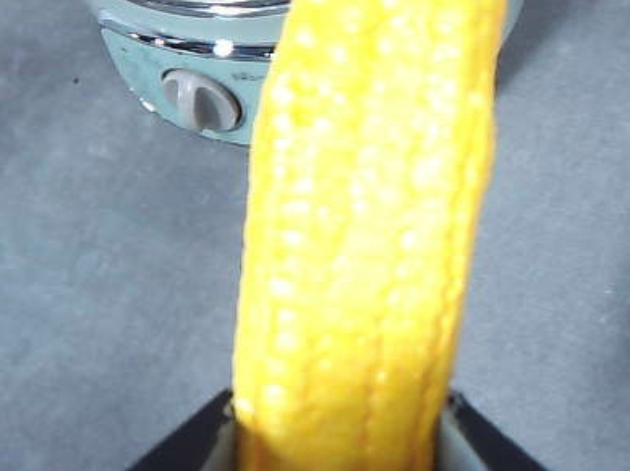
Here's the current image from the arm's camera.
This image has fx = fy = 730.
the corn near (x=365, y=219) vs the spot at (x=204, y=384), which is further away the spot at (x=204, y=384)
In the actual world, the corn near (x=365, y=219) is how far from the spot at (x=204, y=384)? 0.30 metres
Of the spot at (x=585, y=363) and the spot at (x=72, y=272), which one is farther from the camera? the spot at (x=72, y=272)
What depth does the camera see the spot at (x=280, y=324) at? 0.11 metres
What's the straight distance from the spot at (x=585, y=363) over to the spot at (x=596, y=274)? 0.05 metres
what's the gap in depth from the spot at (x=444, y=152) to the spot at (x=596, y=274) 0.26 metres
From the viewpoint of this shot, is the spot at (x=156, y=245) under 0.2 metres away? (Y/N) N
